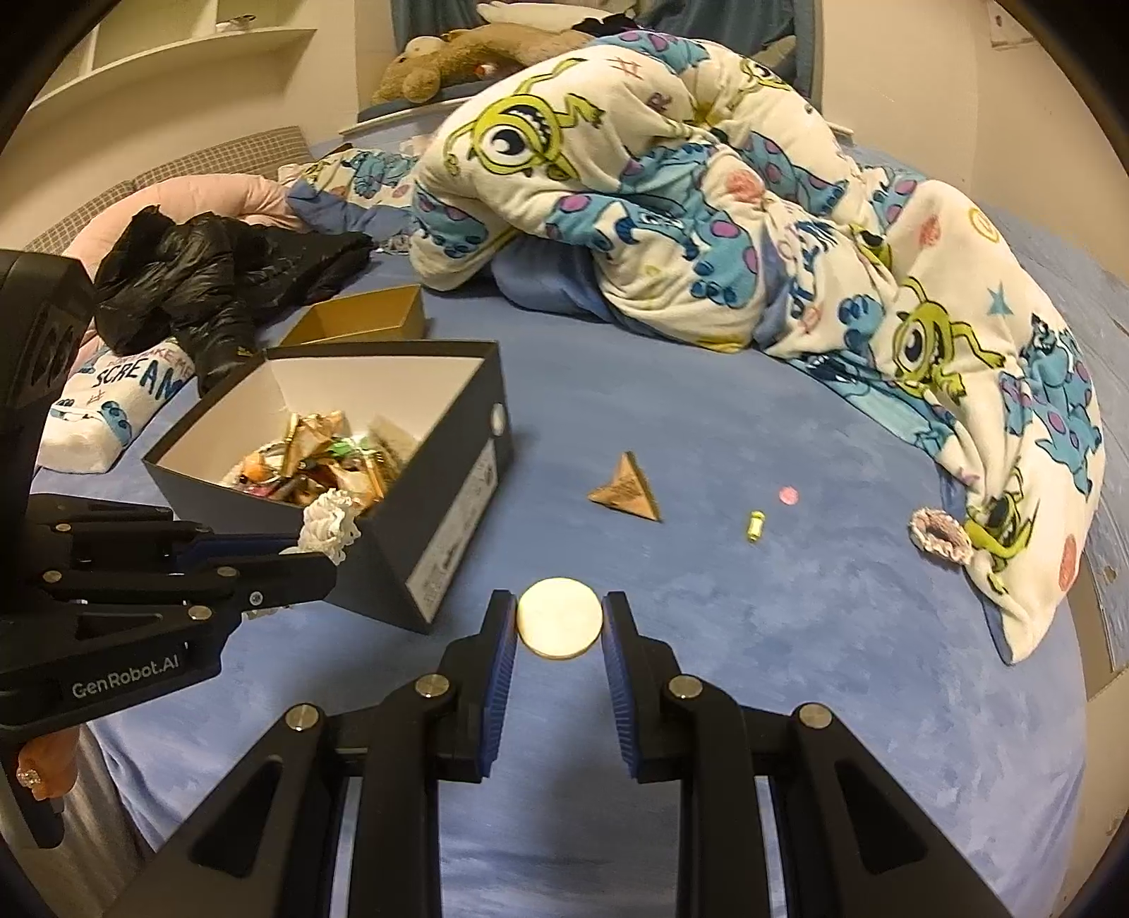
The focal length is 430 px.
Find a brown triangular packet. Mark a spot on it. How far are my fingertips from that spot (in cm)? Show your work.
Where the fingertips would meet: at (560, 607), depth ≈ 12.9 cm
Brown triangular packet: at (625, 491), depth ≈ 35.0 cm
Forward = object depth − fingertip depth = 35.0 − 12.9 = 22.1 cm
Right of the fingertips ≈ 5.5 cm
Down from the fingertips ≈ -3.3 cm
Straight-line distance = √(forward² + right² + down²) = √(22.1² + 5.5² + (-3.3)²) = 23.0 cm
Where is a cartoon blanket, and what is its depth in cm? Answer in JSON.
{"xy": [706, 212], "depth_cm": 51.1}
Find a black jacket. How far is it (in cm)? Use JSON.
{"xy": [212, 276], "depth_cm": 54.3}
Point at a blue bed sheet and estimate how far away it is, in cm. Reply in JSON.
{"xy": [812, 636], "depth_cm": 26.3}
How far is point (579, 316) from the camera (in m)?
0.661
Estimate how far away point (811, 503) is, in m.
0.355
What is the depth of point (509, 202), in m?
0.496
